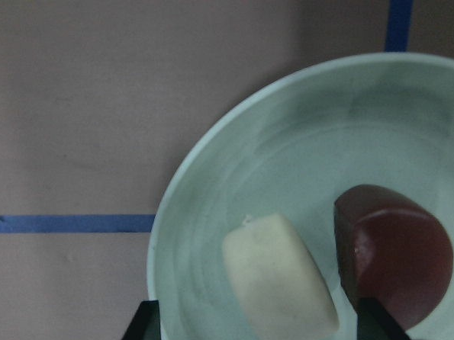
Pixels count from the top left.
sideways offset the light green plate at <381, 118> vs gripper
Best guess: 5.6 cm right.
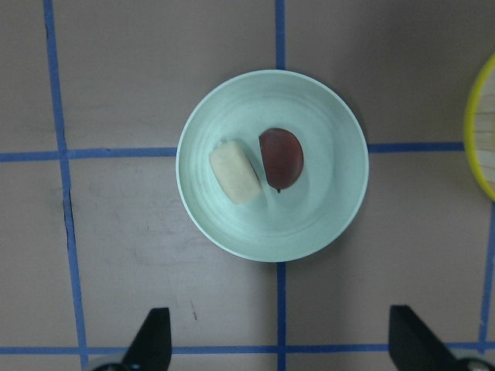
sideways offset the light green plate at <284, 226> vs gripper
Best guess: 2.5 cm right.
